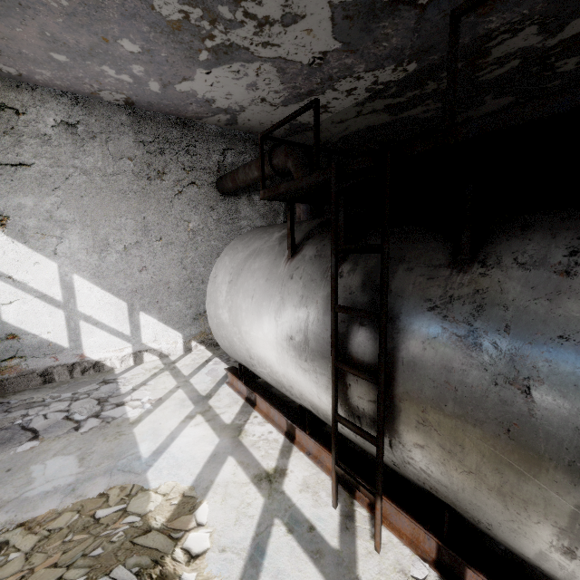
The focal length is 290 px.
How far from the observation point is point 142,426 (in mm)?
5344

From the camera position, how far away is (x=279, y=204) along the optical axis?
34.4 feet

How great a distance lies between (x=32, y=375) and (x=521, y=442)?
30.4 feet

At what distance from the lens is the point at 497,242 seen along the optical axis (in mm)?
2307

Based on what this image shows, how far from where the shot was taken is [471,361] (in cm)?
211

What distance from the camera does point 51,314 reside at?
7043 mm

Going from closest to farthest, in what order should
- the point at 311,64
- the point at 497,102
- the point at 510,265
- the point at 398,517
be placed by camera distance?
the point at 510,265 → the point at 398,517 → the point at 311,64 → the point at 497,102

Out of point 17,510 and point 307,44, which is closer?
point 17,510

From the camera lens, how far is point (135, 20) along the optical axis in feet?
15.5

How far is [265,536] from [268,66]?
7.91 m

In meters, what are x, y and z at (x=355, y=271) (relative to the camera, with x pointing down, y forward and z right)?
(-0.21, 3.22, 0.73)

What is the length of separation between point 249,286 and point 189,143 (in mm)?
5973

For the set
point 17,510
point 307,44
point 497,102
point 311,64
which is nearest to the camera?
point 17,510

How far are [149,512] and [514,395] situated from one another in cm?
405

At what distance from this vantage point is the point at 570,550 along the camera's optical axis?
180cm

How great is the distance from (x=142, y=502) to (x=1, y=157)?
7530mm

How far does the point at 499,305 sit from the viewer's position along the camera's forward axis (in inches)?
81.3

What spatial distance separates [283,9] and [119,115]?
5.12 metres

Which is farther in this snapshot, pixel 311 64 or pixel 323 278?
pixel 311 64

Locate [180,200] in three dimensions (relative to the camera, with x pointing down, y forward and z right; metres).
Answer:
(-2.62, 8.51, -3.20)

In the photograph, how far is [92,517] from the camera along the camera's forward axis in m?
3.52

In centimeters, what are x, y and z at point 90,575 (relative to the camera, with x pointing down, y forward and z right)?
(251, 255, -176)
